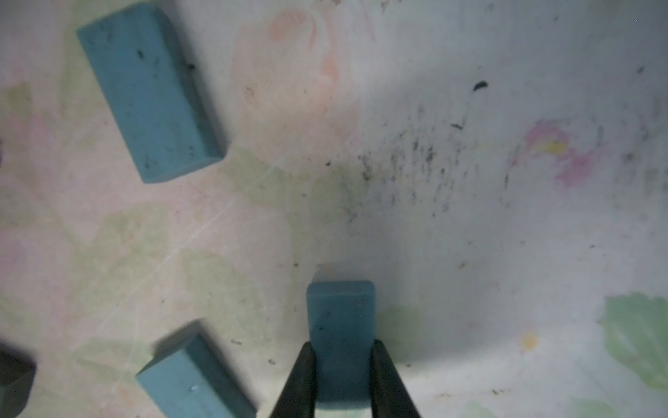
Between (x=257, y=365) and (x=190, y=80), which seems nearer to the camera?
(x=190, y=80)

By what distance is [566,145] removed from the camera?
0.082 metres

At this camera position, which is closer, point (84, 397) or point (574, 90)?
point (574, 90)

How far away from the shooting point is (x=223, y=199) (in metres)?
0.087

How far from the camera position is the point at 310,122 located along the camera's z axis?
0.082 metres

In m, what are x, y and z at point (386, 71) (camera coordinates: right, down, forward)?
(0.017, -0.045, 0.078)

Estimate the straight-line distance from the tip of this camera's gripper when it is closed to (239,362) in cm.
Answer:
4.3

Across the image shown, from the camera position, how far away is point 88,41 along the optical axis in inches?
2.75

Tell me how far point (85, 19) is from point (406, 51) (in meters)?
0.106

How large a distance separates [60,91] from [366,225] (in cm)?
11.6

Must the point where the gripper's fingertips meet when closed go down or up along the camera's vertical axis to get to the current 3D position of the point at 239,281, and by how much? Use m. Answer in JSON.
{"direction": "up", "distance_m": 0.026}

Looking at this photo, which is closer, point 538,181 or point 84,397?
point 538,181

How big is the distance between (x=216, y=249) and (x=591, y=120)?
0.461 feet

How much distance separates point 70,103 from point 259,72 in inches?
2.67

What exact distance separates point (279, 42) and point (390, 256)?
0.079 metres

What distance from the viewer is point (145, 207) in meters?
0.088

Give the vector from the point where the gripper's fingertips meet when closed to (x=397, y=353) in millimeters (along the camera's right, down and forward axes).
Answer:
(25, 2, 2)

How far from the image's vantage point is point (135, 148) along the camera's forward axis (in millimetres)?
75

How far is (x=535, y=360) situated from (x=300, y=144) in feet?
0.410

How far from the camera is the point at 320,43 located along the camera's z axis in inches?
3.03

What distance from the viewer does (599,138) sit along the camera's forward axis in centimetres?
8.1

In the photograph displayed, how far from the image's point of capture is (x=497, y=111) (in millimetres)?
80

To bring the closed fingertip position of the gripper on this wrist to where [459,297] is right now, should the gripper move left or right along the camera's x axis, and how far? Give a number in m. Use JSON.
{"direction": "right", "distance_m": 0.048}

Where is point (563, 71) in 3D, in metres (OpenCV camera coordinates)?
(0.075, -0.045, 0.077)

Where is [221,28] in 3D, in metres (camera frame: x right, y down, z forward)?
(-0.038, -0.057, 0.077)
